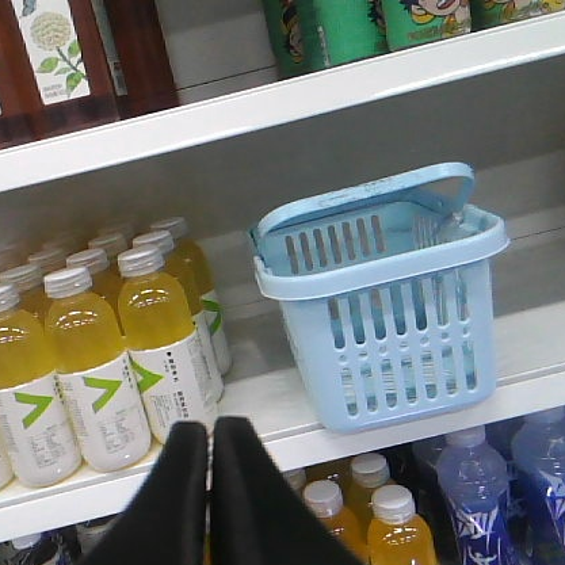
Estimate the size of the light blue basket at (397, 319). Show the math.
Physical span ≈ 19.6 cm
Edge pixels: (363, 186), (422, 414)
Span in pixels = √((422 - 363)² + (414 - 186)²) = 236 px
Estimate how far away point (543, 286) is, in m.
0.776
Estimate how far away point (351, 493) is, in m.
0.720
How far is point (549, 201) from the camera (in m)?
0.904
